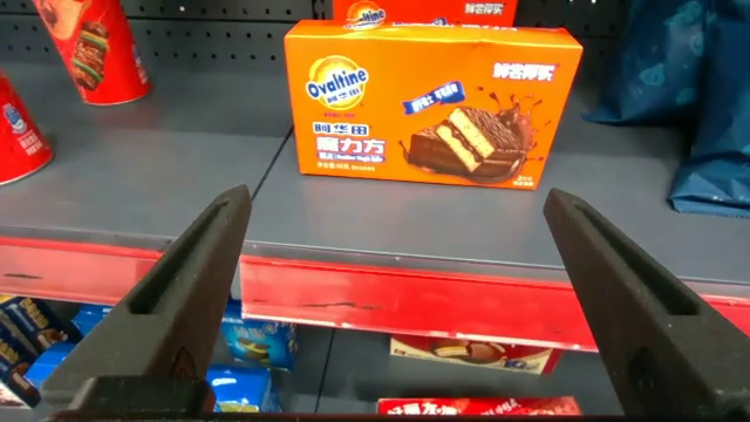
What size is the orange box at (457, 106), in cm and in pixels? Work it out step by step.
True span ~ 16.5 cm
Edges: (292, 100), (561, 110)
Span in pixels = sqrt((561 - 292)**2 + (110 - 100)**2) = 269 px
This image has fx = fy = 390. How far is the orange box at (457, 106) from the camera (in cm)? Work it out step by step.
Distance = focal length * true span / span in pixels = 390 * 16.5 / 269 = 23.9 cm
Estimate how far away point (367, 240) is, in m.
0.229
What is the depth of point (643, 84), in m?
0.322
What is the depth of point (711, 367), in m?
0.065
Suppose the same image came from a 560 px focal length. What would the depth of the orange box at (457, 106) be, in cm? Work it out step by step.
Distance = focal length * true span / span in pixels = 560 * 16.5 / 269 = 34.3 cm
